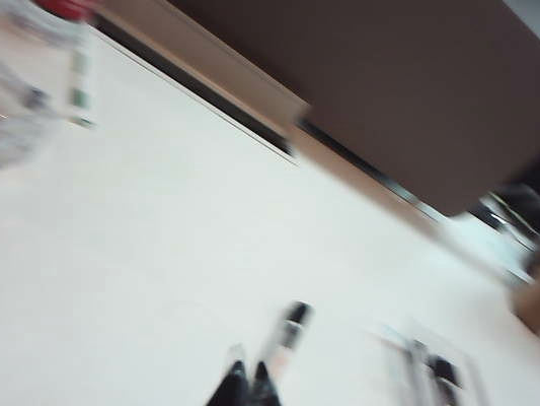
<question>What's the z-distance of the spot at pixel (x=337, y=28) from the camera in meters?</question>
<answer>around 0.686 meters</answer>
<question>From this vantage point, how far off is the spot at pixel (x=62, y=131) in meters?</question>
<answer>around 0.385 meters</answer>
<question>In this image, which is closer: the spot at pixel (x=5, y=353) or the spot at pixel (x=246, y=272)?</question>
<answer>the spot at pixel (x=5, y=353)</answer>
<question>Which has the larger distance to the camera, the spot at pixel (x=417, y=309) or the spot at pixel (x=136, y=220)?</question>
<answer>the spot at pixel (x=417, y=309)</answer>
<question>Estimate depth: the spot at pixel (x=432, y=252). Answer in meters.</question>
<answer>around 0.752 meters</answer>
